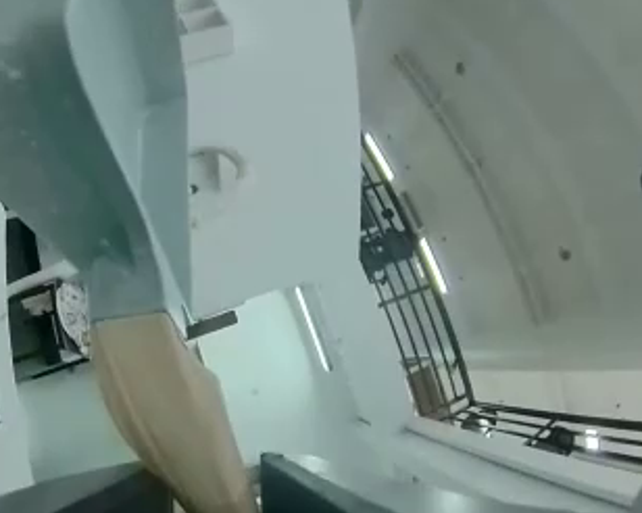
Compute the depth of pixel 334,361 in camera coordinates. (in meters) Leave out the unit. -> 4.27
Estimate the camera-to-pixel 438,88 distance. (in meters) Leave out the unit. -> 6.01
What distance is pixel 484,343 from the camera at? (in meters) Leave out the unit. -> 6.66
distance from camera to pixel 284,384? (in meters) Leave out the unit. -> 4.25
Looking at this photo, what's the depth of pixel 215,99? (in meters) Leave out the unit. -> 2.14
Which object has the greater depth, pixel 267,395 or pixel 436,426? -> pixel 267,395
